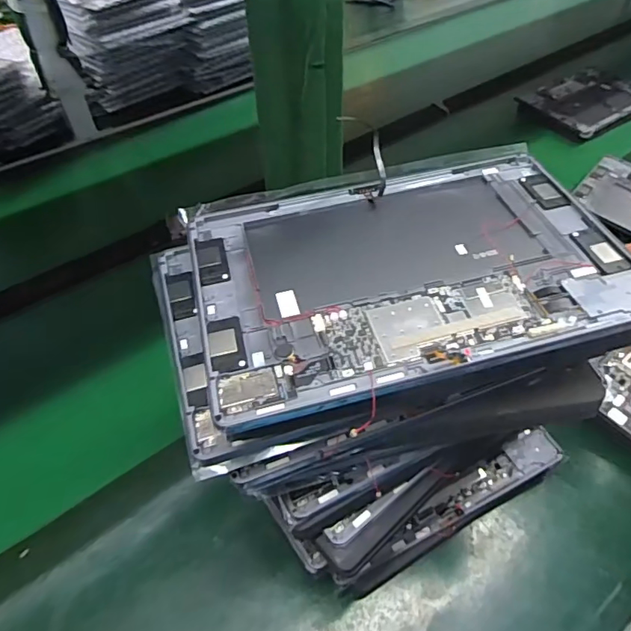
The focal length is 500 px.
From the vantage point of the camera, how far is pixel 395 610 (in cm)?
42.6

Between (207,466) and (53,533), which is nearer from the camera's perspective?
(207,466)

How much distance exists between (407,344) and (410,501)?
0.512ft

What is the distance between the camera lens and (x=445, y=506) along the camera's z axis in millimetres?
457

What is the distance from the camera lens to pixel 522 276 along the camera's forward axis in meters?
0.291

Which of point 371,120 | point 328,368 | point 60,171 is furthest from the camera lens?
point 371,120

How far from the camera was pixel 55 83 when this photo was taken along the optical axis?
82.8 cm

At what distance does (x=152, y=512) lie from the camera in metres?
0.478

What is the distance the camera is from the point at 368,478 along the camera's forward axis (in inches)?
13.42

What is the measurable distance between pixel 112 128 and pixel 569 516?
963 millimetres

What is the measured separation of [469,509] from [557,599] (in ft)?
0.348

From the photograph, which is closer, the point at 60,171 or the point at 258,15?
the point at 258,15

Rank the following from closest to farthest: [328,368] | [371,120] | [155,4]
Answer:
1. [328,368]
2. [155,4]
3. [371,120]

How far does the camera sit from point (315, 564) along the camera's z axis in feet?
1.248

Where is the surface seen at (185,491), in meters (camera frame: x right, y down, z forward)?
(-0.126, 0.172, 0.492)

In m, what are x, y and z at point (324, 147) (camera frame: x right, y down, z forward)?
(0.006, -0.117, 0.348)

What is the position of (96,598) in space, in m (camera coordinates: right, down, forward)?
(-0.186, 0.241, 0.430)

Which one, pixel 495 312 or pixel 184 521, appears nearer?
pixel 495 312

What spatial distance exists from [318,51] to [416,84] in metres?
1.236

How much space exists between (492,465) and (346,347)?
0.297 metres

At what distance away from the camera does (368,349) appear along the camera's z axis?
26.4 cm

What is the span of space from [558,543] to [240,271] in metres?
0.406

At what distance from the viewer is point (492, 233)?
1.052 ft
